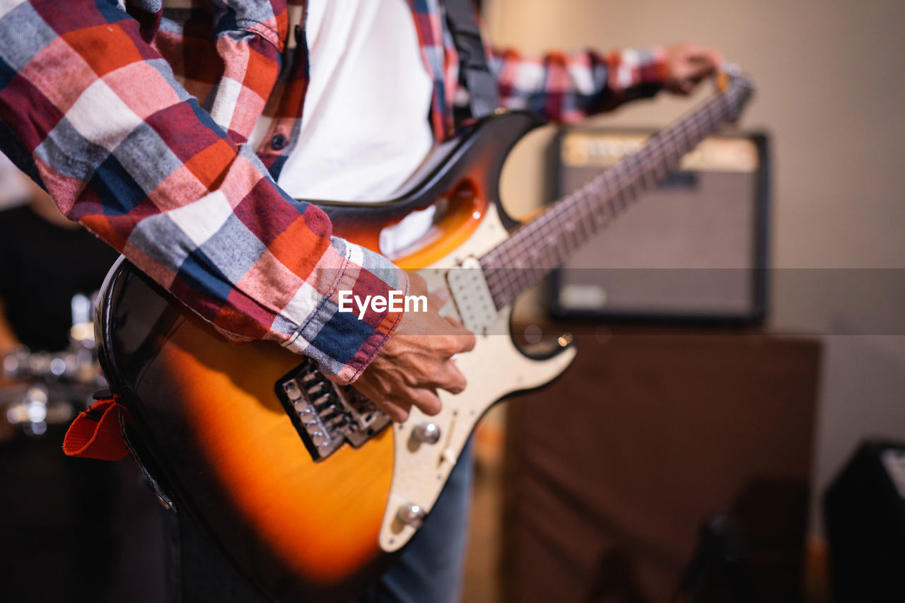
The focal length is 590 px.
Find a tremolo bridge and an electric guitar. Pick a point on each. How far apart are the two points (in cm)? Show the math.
Tremolo bridge: at (328, 411), depth ≈ 50.1 cm
Electric guitar: at (329, 437), depth ≈ 50.0 cm
Difference across the image ≈ 2.2 cm
Depth difference = 50.1 − 50.0 = 0.1 cm
Distance = √(difference across the image² + depth difference²) = √(2.2² + 0.1²) = 2.2 cm
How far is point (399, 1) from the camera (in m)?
0.604
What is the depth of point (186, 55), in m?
0.484
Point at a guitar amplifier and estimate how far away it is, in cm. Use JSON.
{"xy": [669, 235], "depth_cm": 117.1}
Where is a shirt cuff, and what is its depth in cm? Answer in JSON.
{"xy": [346, 313], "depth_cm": 43.0}
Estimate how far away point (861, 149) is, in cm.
125.7
